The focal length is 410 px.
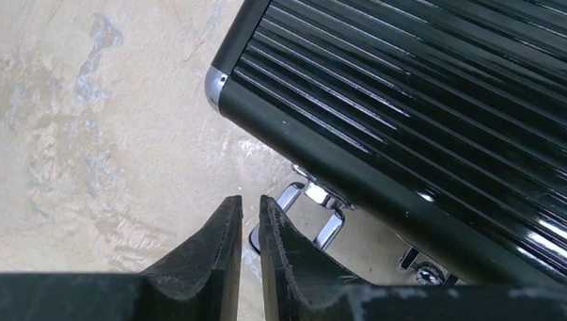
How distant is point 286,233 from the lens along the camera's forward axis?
0.105 m

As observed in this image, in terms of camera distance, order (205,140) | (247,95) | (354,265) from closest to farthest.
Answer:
(247,95) < (354,265) < (205,140)

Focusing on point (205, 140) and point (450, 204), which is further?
point (205, 140)

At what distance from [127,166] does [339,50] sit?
167 millimetres

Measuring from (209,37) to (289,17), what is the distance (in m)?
0.101

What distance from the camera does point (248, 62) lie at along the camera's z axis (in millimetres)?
140

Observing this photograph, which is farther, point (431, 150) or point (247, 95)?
point (247, 95)

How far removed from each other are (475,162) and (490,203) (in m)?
0.012

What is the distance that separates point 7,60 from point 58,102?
0.070m

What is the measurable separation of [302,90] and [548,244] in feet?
0.261

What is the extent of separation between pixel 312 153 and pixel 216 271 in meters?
0.063

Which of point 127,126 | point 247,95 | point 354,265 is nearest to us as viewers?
point 247,95

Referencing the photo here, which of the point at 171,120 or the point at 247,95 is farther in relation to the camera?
the point at 171,120

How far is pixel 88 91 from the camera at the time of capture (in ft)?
0.850

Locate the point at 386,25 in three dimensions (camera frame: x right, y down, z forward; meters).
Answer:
(0.031, -0.040, 0.125)

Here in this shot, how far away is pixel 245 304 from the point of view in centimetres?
21.2

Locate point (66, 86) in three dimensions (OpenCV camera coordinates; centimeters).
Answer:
(-14.9, -5.1, 26.8)

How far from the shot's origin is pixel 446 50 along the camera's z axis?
0.388 ft

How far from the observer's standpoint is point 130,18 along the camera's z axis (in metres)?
0.247

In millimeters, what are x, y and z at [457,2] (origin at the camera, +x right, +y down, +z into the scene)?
(48, -44, 117)

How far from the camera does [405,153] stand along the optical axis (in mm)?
122

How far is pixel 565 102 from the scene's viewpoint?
4.24 inches

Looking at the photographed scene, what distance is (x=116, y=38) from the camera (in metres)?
0.251
